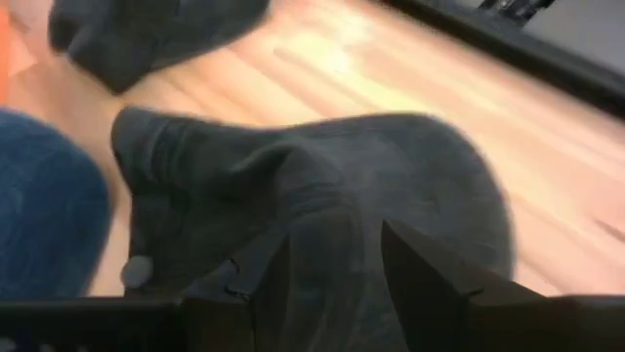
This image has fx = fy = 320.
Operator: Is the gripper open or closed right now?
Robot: The gripper looks open, with a gap between its two dark fingers.
Operator: How far is it from the surface at (514, 127) over to the surface at (352, 244), in millimetres?
Robot: 149 mm
Operator: Estimate the distance that separates the spot @ (332, 243) and the surface at (586, 66). [millimetres]
Robot: 222 mm
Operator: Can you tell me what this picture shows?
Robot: It's a blurry close-up of dark grey, fabric-like items on a light wooden surface, with a rounded blue object at the left and dark gripper fingers at the bottom.
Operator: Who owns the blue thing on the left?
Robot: I can't tell from a photo.
Operator: Estimate the true distance between the surface at (340, 17) and the surface at (497, 244). [millimetres]
Robot: 230 mm
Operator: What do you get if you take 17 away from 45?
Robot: 28
